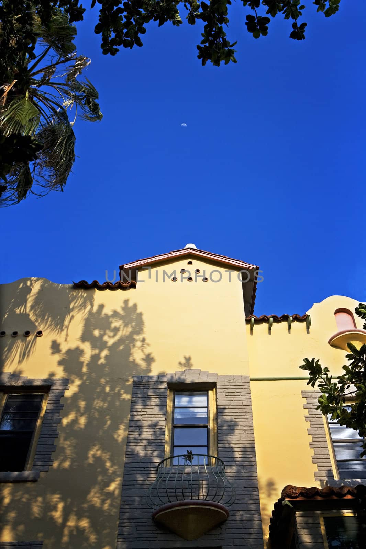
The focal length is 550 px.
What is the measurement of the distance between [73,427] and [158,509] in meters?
2.41

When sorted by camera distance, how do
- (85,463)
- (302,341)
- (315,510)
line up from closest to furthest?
1. (315,510)
2. (85,463)
3. (302,341)

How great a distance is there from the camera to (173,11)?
832cm

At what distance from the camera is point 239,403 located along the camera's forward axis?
10438 millimetres

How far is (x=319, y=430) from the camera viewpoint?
33.5 ft

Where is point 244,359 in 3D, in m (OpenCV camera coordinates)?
(1.26, 1.75, 11.16)

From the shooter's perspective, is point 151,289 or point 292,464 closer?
point 292,464

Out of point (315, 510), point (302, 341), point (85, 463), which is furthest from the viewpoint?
point (302, 341)

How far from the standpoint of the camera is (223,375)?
10.9 m

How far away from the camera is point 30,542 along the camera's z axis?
28.5 ft

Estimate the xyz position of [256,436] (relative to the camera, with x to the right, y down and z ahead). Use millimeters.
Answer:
(1373, 3051, 10227)

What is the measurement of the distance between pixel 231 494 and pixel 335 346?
4.10m

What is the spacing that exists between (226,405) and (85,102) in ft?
24.3

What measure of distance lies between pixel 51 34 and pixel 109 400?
304 inches

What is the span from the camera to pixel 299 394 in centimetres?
1079

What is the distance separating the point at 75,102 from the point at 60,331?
5187 mm

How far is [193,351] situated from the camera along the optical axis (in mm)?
11281

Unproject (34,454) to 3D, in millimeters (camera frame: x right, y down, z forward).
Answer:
(-2703, 3268, 9906)

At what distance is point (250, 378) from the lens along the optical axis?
36.2 ft

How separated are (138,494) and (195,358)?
9.74ft

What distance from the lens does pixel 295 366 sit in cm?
1127

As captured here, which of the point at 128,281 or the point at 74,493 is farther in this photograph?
the point at 128,281

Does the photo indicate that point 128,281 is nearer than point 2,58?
No
